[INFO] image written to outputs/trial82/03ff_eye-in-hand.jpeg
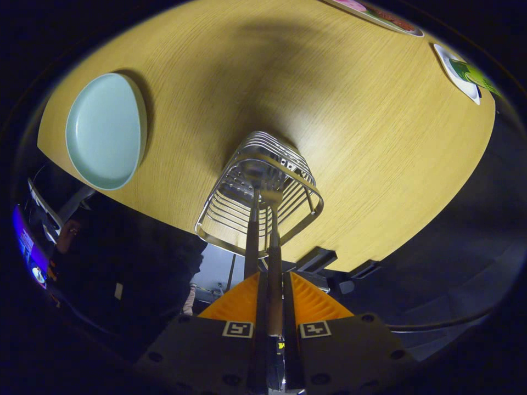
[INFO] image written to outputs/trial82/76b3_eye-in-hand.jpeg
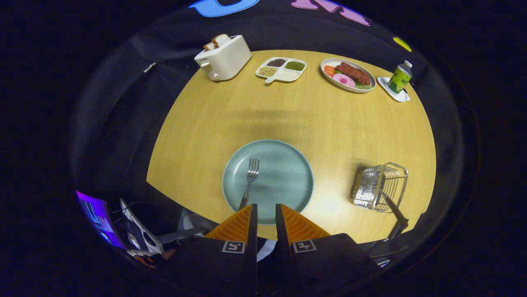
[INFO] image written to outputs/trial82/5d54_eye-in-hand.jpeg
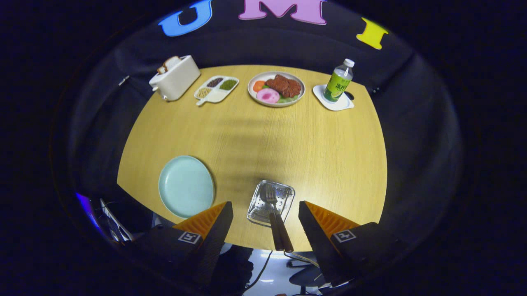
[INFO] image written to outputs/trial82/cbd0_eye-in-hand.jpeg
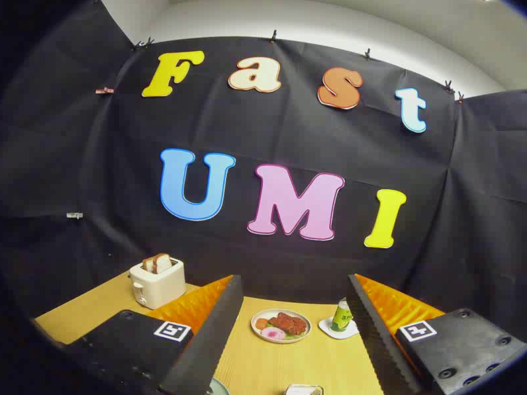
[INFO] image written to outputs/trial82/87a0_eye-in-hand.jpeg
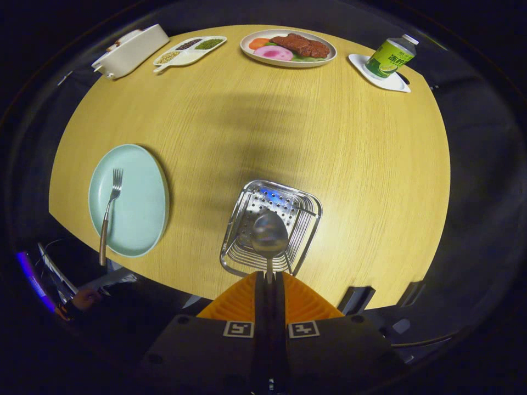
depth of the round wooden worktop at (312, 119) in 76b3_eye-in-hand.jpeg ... 32.0 centimeters.
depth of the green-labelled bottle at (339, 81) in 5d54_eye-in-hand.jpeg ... 27.8 centimeters.
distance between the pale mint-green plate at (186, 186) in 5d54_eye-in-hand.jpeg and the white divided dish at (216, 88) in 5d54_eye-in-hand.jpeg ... 41.6 centimeters.
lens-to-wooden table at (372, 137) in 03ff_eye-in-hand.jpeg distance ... 17.6 centimeters.
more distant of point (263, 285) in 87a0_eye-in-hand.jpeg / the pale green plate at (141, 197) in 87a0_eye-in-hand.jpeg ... The pale green plate at (141, 197) in 87a0_eye-in-hand.jpeg.
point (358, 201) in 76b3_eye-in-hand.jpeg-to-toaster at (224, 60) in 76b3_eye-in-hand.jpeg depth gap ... 11.7 centimeters.
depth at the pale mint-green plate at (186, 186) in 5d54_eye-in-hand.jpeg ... 34.1 centimeters.
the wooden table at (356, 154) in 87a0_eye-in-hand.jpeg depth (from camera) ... 24.5 centimeters.
